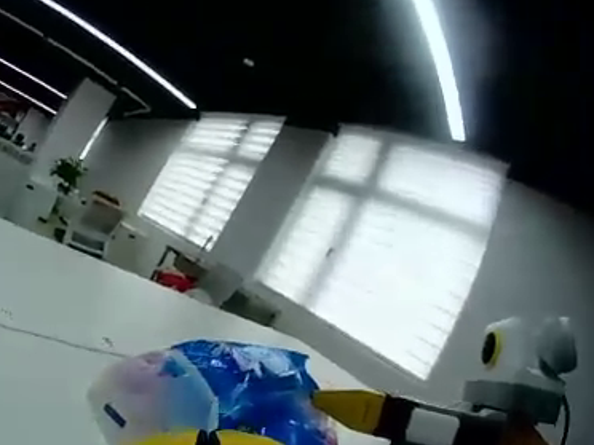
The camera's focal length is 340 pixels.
1. What distance separates the point at (297,198) from the camera? Roughly is fine.
Approximately 10 ft.
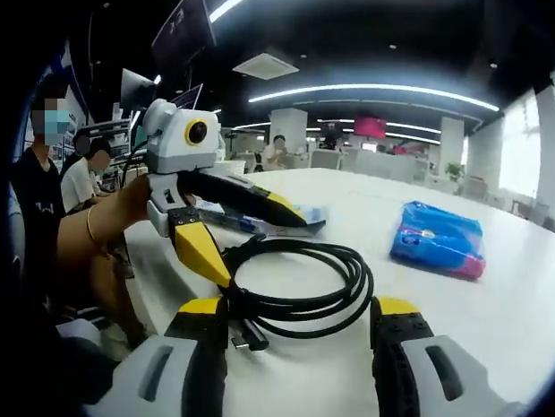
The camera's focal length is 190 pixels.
2. What distance separates the point at (423,154) from the camera? Roughly is fine.
Approximately 13 ft.
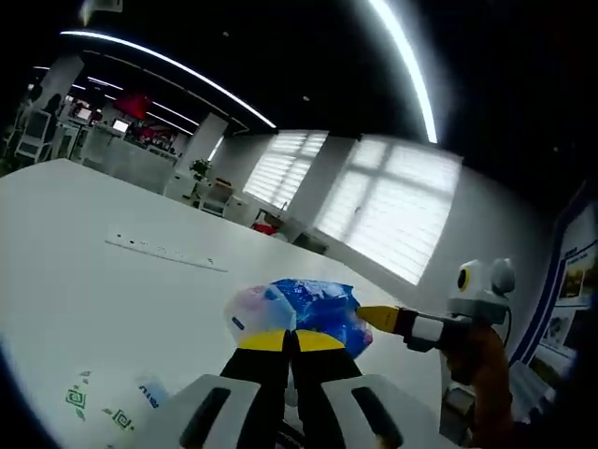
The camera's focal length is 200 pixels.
3. What distance separates the point at (221,91) from the camera? Roughly is fine.
Approximately 10 ft.
